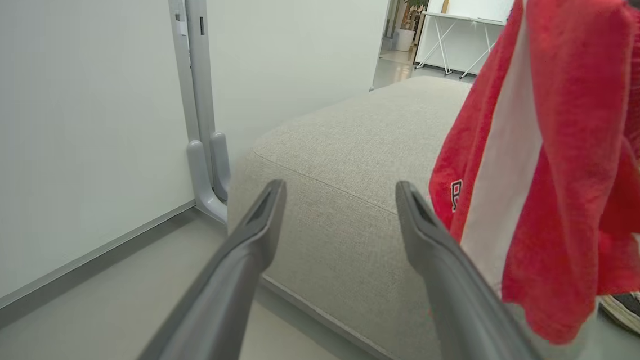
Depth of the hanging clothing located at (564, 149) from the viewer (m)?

Roughly 0.114 m from the viewpoint.

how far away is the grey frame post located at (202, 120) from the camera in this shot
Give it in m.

I'd estimate 0.654 m.

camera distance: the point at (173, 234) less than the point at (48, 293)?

no

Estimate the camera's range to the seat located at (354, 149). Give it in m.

Maybe 0.421 m.

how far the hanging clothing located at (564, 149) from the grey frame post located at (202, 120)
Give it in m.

They're about 0.674 m apart.

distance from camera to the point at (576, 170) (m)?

The depth is 0.112 m.

